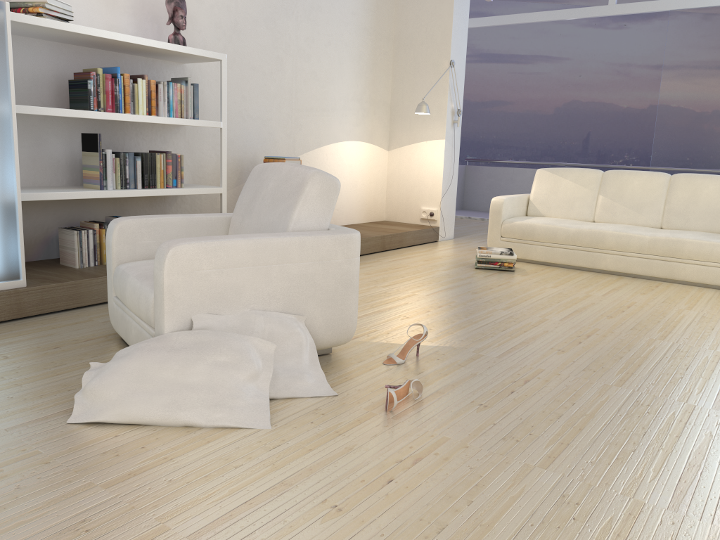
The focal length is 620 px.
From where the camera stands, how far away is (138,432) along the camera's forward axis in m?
2.03

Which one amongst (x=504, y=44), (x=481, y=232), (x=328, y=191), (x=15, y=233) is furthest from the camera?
(x=504, y=44)

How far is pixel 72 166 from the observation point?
406 cm

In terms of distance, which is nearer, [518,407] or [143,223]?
[518,407]

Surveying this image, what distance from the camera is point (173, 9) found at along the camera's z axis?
4.21 meters

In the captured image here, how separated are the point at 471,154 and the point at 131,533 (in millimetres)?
12212

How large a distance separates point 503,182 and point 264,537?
30.3 ft

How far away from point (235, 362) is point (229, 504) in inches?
25.4

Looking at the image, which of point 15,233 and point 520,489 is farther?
point 15,233

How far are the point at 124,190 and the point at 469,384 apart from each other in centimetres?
251

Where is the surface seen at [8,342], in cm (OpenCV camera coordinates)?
(-161, 33, 287)

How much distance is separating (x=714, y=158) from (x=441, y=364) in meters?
6.24

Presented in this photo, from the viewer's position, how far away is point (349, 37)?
20.2 feet

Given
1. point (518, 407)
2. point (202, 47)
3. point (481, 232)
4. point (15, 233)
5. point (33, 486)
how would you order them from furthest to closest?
point (481, 232), point (202, 47), point (15, 233), point (518, 407), point (33, 486)

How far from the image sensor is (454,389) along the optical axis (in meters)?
2.51

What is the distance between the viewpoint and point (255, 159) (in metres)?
5.37

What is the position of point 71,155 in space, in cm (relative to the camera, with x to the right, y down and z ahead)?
(-187, -74, 404)

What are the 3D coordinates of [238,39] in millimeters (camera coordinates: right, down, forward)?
(-983, -1855, 5024)

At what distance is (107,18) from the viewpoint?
4.11 metres

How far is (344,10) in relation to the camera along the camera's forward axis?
604 cm

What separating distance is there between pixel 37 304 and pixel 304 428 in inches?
76.5

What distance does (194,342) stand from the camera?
7.34 ft

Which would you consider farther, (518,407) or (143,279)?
(143,279)
